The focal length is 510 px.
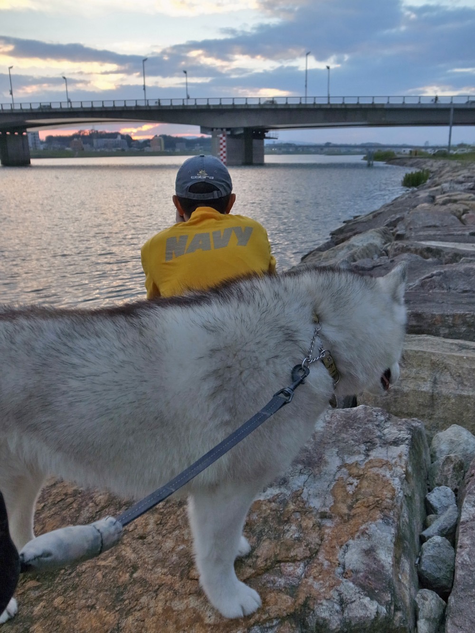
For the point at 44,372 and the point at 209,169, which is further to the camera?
the point at 209,169

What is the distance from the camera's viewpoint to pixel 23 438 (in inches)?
80.0

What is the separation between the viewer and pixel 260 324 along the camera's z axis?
92.4 inches

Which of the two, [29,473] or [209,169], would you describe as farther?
[209,169]

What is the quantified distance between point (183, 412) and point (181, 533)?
3.46ft

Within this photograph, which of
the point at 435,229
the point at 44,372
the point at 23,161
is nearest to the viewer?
the point at 44,372

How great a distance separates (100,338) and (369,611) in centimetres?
168

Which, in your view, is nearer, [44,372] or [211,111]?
[44,372]

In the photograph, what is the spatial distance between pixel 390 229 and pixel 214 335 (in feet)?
39.1

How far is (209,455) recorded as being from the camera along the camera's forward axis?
77.5 inches

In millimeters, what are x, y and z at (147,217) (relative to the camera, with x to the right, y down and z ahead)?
(-3702, -4063, 21031)

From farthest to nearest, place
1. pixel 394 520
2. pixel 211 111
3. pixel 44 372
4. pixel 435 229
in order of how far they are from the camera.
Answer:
pixel 211 111 → pixel 435 229 → pixel 394 520 → pixel 44 372

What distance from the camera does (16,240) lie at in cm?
1627

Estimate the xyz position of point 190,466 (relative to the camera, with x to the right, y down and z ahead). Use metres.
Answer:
(-0.18, 0.56, 1.92)

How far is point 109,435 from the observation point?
6.89 feet

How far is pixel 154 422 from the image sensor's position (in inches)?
83.0

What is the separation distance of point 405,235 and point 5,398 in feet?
31.8

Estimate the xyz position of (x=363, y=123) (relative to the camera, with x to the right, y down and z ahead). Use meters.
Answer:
(14.72, -22.65, 59.91)

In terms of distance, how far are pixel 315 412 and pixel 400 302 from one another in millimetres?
835

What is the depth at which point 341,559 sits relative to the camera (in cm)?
252

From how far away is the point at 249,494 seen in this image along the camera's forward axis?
7.58ft

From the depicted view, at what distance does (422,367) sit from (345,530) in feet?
6.24

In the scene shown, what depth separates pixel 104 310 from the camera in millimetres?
2385
